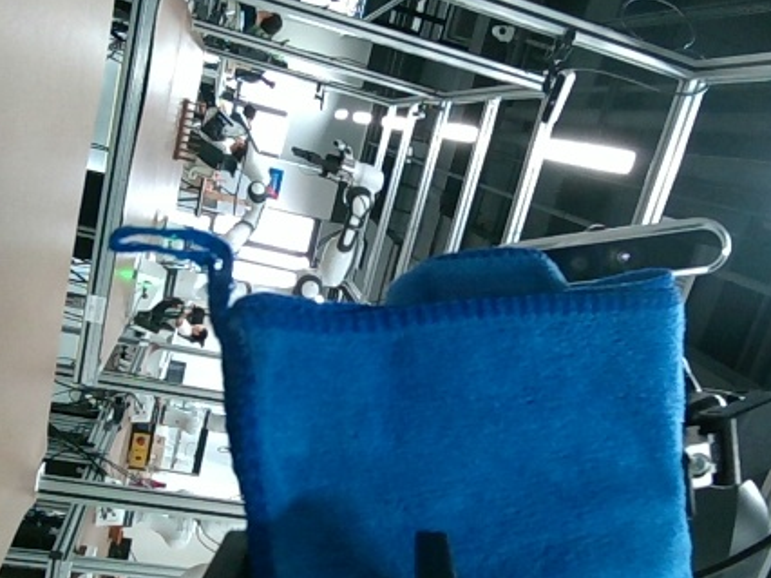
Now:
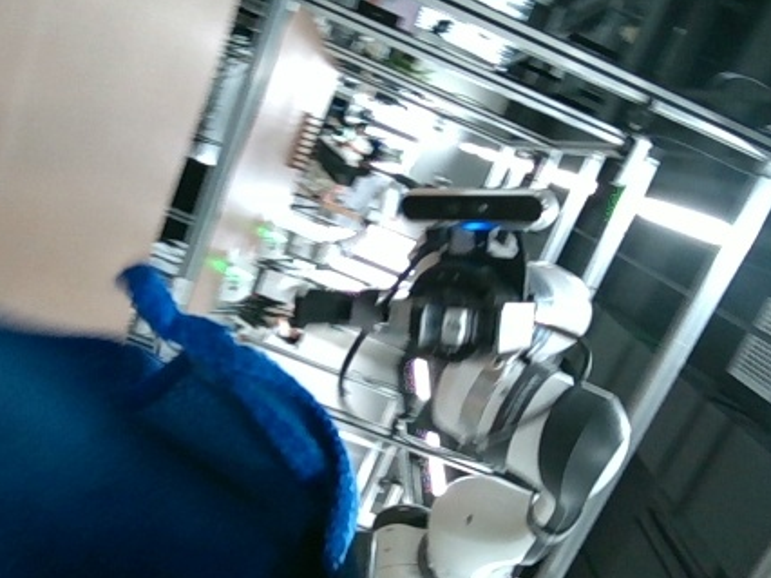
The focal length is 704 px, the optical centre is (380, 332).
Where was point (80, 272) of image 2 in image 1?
[6, 312]
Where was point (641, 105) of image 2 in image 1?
[559, 38]
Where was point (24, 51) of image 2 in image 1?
out of view
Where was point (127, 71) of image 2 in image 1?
[23, 71]
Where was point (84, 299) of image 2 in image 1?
[13, 341]
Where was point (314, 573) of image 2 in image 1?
on the gripper
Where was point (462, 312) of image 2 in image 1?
moved
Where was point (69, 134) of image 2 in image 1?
out of view
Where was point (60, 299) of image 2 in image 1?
out of view
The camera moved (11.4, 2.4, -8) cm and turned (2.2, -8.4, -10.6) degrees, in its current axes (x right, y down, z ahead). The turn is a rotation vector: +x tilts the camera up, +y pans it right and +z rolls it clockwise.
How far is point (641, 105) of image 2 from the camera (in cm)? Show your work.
In image 1: (559, 38)
Lens distortion: small
Without the rotation = (559, 38) rotated by (-2.2, 8.4, 10.6) degrees = (722, 103)
Parallax in x = 722 − 641 = 81 px
Pixels from centre = 722 − 380 = 342 px
Depth = (focal length × move right − pixels from centre × move ahead) ÷ parallax = (704 × 11.4 − 342 × (-8)) ÷ 81 = (8025.6 − (-2736)) ÷ 81 = 10761.6 ÷ 81 = 132.9 cm
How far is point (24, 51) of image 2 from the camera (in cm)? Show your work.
In image 1: out of view, so can't triangulate
Depth ≈ 70.2 cm
